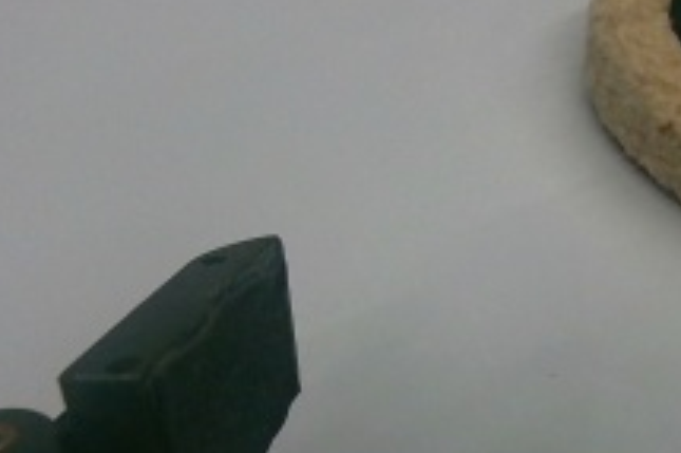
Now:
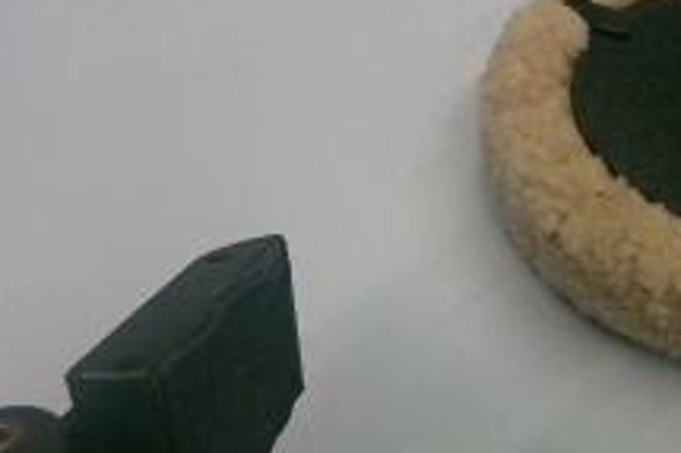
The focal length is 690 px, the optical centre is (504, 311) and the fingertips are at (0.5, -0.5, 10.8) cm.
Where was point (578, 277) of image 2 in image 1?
out of view
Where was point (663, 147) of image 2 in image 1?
out of view
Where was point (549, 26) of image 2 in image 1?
out of view
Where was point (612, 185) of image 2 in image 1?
out of view
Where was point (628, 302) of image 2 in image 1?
out of view
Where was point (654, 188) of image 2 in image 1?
out of view
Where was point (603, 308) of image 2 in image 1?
out of view
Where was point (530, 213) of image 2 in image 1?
[647, 108]
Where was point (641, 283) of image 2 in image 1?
out of view
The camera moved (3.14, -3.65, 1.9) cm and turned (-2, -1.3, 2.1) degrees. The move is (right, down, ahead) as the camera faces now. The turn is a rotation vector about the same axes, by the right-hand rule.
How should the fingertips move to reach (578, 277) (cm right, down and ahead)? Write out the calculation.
In image 1: out of view, so can't triangulate
Estimated depth ≈ 14.8 cm
Right of the camera = (x − centre x) × depth ÷ focal length = (578 − 504) × 14.8 ÷ 690 = 1.6 cm
Down from the camera = (y − centre y) × depth ÷ focal length = (277 − 311) × 14.8 ÷ 690 = -0.7 cm
From the fingertips = (right, down, depth) − fingertips = (1.6, -0.7, 14.8) − (0.5, -0.5, 10.8) = (1.1, -0.2, 4.0) cm
Between the fingers? no
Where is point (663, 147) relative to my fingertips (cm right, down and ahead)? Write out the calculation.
In image 1: out of view, so can't triangulate
Estimated depth ≈ 15.5 cm
Right of the camera = (x − centre x) × depth ÷ focal length = (663 − 504) × 15.5 ÷ 690 = 3.6 cm
Down from the camera = (y − centre y) × depth ÷ focal length = (147 − 311) × 15.5 ÷ 690 = -3.7 cm
From the fingertips = (right, down, depth) − fingertips = (3.6, -3.7, 15.5) − (0.5, -0.5, 10.8) = (3.1, -3.2, 4.7) cm
Between the fingers? no
